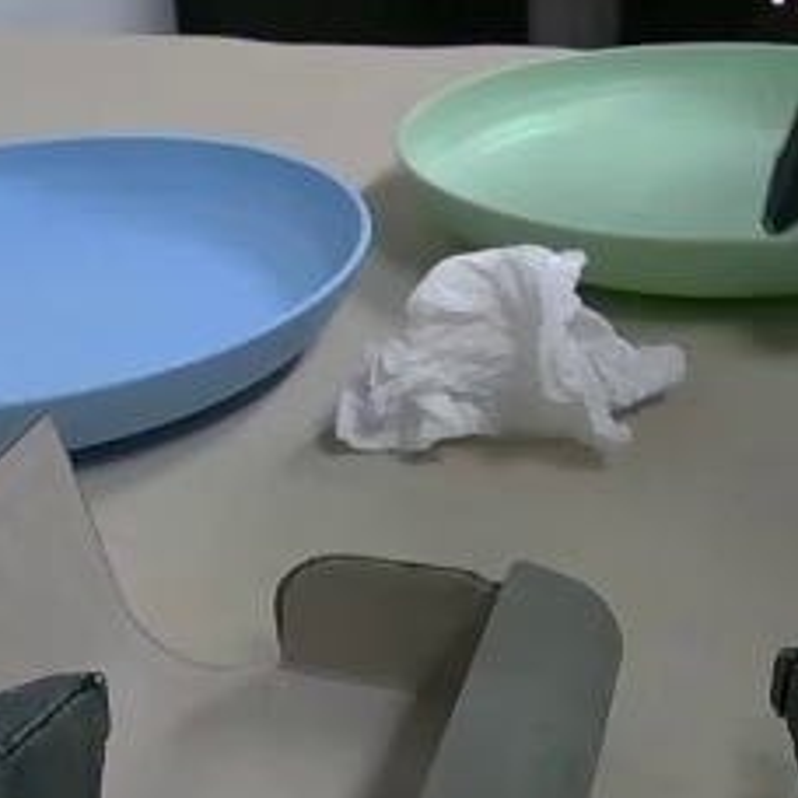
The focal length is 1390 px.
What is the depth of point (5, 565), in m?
0.205
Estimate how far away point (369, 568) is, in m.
0.220
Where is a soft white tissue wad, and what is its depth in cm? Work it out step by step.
Location: (502, 355)
Edge pixels: (508, 250), (511, 435)
Size in the image = sqrt((511 - 508)^2 + (435 - 250)^2) = 185 px
Real size: about 3.9 cm
Depth = focal length * real size / size in the image = 1390 * 3.9 / 185 = 29.3 cm
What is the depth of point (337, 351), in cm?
33.8
